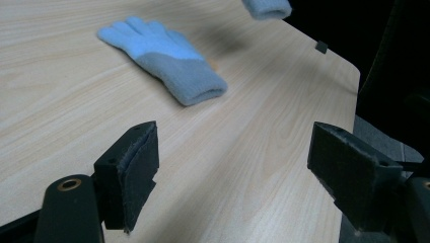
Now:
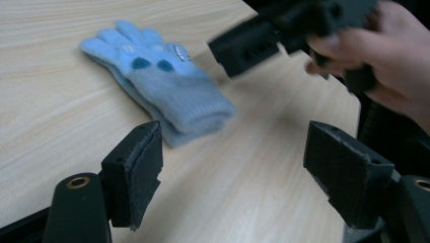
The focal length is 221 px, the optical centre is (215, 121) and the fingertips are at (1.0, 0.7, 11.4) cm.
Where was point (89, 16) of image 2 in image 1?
[102, 13]
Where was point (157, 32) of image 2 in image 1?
[160, 23]
